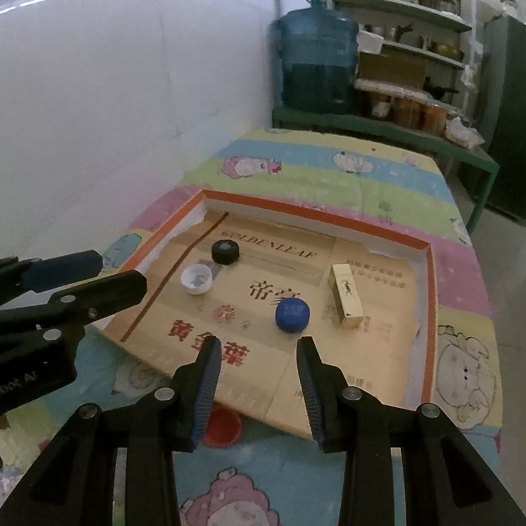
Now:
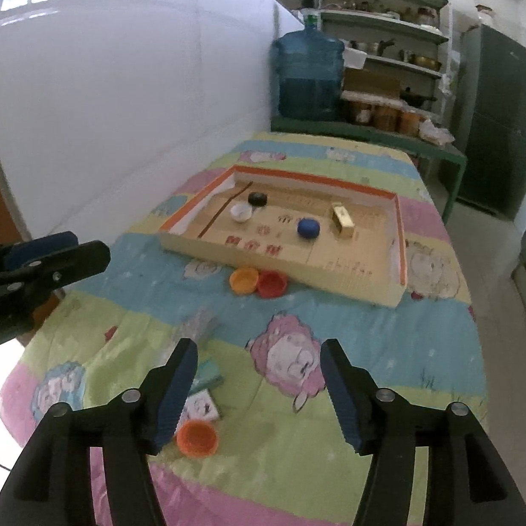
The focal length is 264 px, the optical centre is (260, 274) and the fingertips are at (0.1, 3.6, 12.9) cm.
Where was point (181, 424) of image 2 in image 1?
out of view
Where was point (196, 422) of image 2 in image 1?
out of view
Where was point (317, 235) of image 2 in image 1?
[304, 328]
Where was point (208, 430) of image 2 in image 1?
out of view
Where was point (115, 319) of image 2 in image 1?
[47, 430]
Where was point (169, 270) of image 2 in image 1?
[99, 371]
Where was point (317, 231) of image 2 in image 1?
[305, 321]
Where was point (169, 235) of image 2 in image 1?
[92, 325]
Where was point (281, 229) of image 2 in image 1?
[252, 312]
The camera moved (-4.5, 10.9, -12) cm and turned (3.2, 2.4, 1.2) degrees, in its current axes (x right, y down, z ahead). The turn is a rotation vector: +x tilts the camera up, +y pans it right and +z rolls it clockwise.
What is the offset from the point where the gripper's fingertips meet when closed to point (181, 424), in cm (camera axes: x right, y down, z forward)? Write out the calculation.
Same point in image 1: out of view, so can't triangulate
Depth ≈ 17.0 cm
Right of the camera ≈ -6.0 cm
Down from the camera ≈ 11.3 cm
Offset = (right, down, depth) - fingertips = (-6.0, 11.3, 17.0) - (0.1, 3.6, 12.9) = (-6.1, 7.7, 4.1) cm
Between the fingers? no
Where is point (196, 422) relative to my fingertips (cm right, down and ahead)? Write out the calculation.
Same point in image 1: out of view, so can't triangulate
Depth ≈ 16.7 cm
Right of the camera ≈ -4.7 cm
Down from the camera ≈ 10.8 cm
Offset = (right, down, depth) - fingertips = (-4.7, 10.8, 16.7) - (0.1, 3.6, 12.9) = (-4.8, 7.2, 3.8) cm
Between the fingers? no
